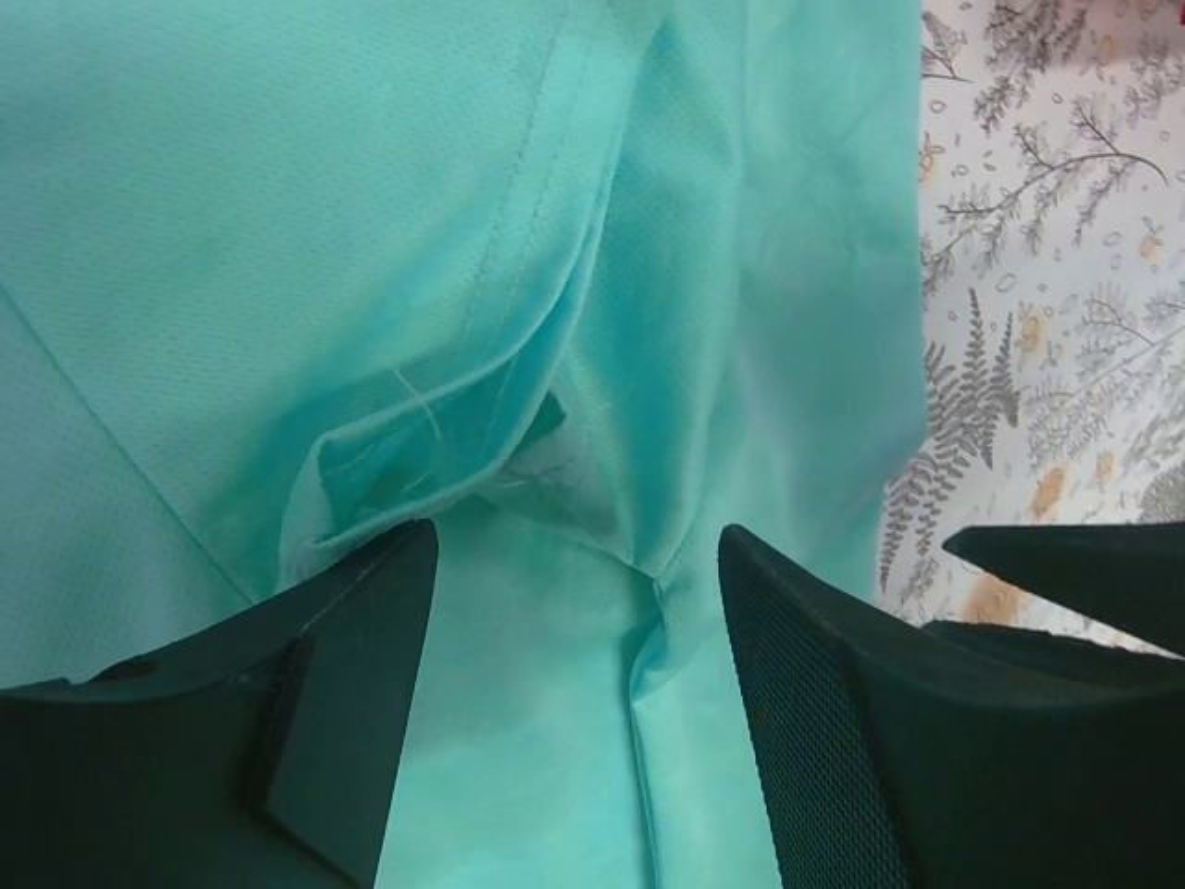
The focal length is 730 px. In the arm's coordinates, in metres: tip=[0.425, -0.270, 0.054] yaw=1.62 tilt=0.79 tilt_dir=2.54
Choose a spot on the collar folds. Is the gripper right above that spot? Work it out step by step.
Collar folds: pixel (482, 463)
Going straight down, the gripper lands at: (531, 512)
Offset right in the picture ≈ -0.014 m
Offset up in the picture ≈ 0.015 m
Picture right, in the arm's axes = (cos(yaw), sin(yaw)) = (cos(1.62), sin(1.62)) = (-0.049, 0.999)
Picture up, in the arm's axes = (-sin(yaw), cos(yaw)) = (-0.999, -0.049)
Move = offset right * picture right + offset up * picture up = -0.014 * (-0.049, 0.999) + 0.015 * (-0.999, -0.049) = (-0.014, -0.015) m
Goal = tip + move = (0.425, -0.270) + (-0.014, -0.015) = (0.411, -0.285) m
Length of the move = sqrt((-0.014)^2 + (-0.015)^2) = 0.021 m
Lined up (within 0.02 m)? 0.021 >= 0.02, so no
